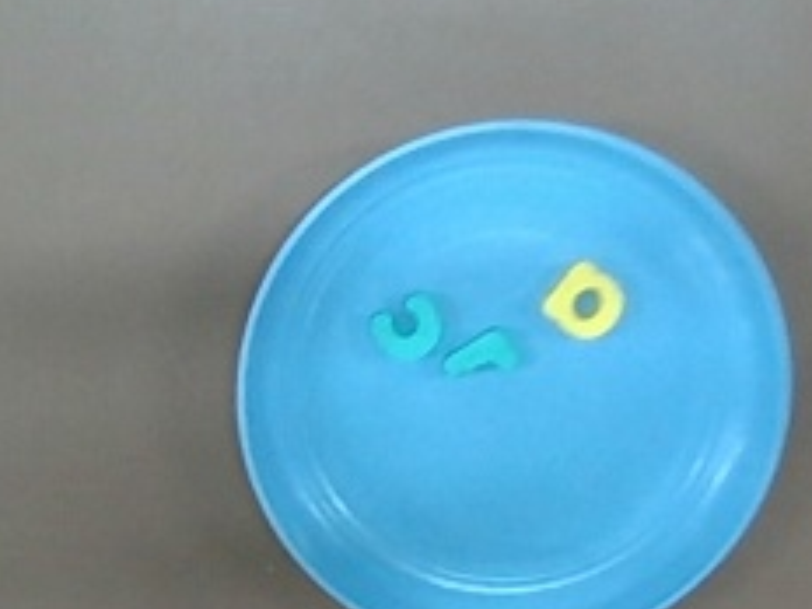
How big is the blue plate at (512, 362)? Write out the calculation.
Actual size ≈ 19.6 cm
Opposite edges: (320, 582), (708, 194)
Size in pixels = √((708 − 320)² + (582 − 194)²) = 549 px
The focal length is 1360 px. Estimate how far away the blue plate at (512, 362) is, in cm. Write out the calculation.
Distance from the camera = focal length × actual size ÷ size in pixels = 1360 × 19.6 ÷ 549 = 48.6 cm
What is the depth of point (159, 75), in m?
0.467
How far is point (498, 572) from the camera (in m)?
0.516
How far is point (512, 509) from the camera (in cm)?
51.0
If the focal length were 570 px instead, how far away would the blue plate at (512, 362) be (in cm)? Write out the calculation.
Distance from the camera = focal length × actual size ÷ size in pixels = 570 × 19.6 ÷ 549 = 20.3 cm
